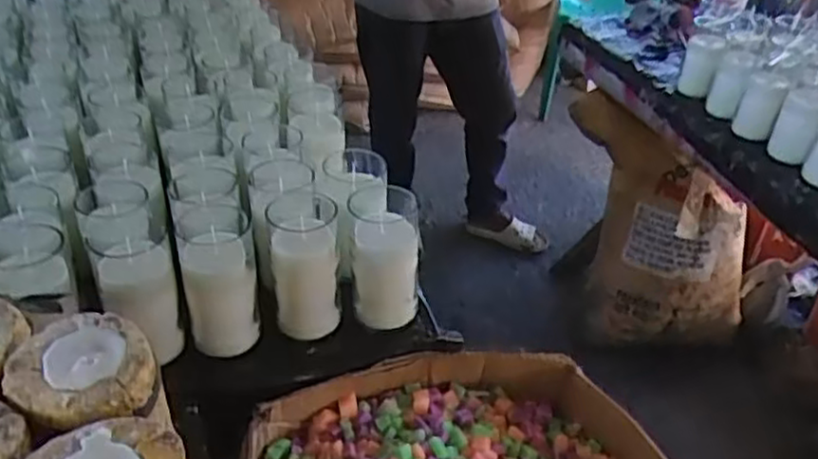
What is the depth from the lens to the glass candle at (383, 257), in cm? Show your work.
Edge pixels: (382, 186), (387, 330)
Actual size parallel to the image plane ~ 14.6 cm
Apparent size = sqrt((387 - 382)**2 + (330 - 186)**2) = 144 px
Focal length ~ 720 px
Depth = focal length * actual size / apparent size = 720 * 14.6 / 144 = 73.0 cm
